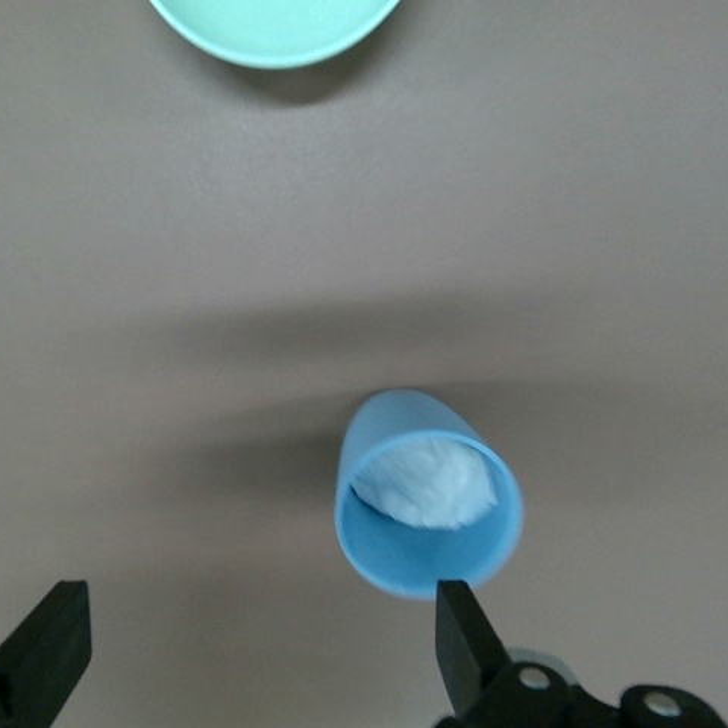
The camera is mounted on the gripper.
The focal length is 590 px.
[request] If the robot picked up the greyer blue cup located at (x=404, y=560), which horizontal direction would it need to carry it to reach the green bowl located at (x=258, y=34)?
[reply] Left.
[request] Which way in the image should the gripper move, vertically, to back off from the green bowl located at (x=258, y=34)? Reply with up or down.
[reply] Down.
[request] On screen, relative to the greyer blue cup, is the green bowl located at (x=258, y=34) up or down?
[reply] Up.
